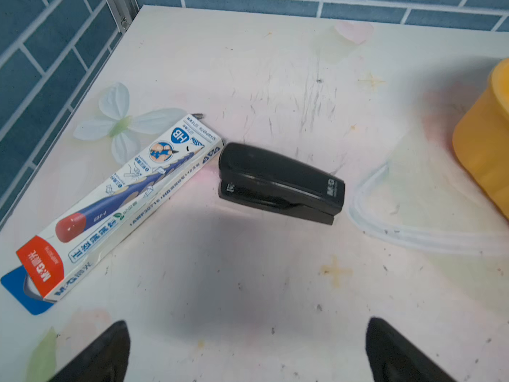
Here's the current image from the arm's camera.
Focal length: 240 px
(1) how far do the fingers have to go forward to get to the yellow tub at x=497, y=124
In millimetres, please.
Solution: 123 millimetres
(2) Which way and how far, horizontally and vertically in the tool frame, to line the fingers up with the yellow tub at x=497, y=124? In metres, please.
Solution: Right: 0.194 metres and up: 0.045 metres
